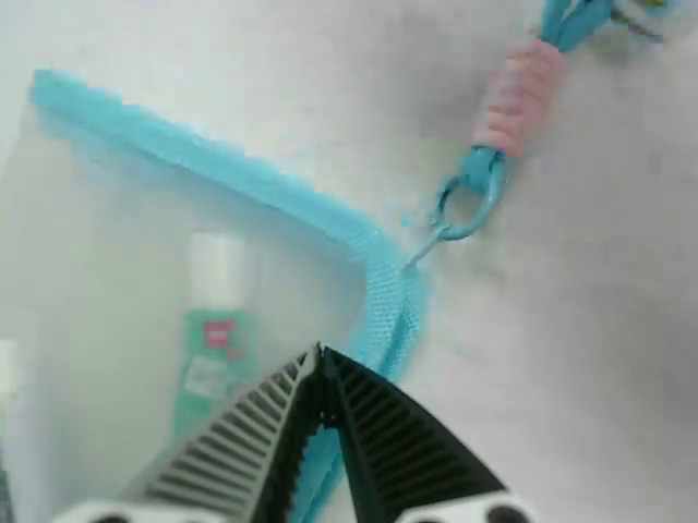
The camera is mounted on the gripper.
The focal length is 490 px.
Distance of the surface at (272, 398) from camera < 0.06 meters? no
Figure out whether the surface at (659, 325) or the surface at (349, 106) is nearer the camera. surface at (659, 325)
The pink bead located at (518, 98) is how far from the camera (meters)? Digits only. 0.143
